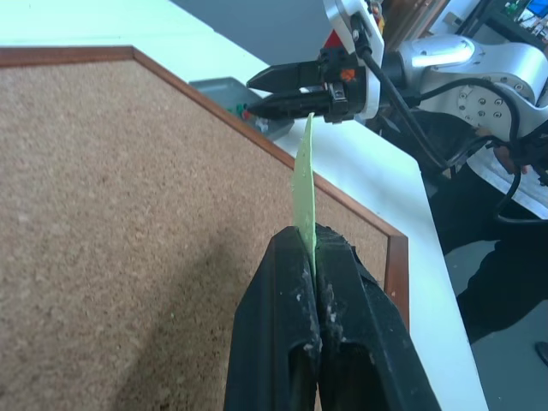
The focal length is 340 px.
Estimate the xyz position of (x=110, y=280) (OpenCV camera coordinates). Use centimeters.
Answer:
(-6.3, 2.8, 12.6)

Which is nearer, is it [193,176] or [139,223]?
[139,223]

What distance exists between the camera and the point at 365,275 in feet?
0.232

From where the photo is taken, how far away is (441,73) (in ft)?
0.990

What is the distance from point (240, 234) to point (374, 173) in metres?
0.267

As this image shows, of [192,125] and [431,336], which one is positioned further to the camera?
[192,125]

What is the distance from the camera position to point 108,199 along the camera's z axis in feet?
0.505

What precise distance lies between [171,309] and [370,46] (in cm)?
24.4

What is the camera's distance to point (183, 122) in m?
0.243

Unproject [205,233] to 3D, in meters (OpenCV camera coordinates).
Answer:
(-0.036, 0.014, 0.169)

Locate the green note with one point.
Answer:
[304,175]

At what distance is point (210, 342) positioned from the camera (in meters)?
0.127

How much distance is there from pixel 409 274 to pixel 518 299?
32.17 inches

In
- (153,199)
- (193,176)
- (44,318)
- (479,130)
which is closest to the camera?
(44,318)

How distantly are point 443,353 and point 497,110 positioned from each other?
8.52 inches

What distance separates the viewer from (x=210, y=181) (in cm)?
20.5

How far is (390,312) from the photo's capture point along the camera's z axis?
0.063 m

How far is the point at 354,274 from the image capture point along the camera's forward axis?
6.8 centimetres
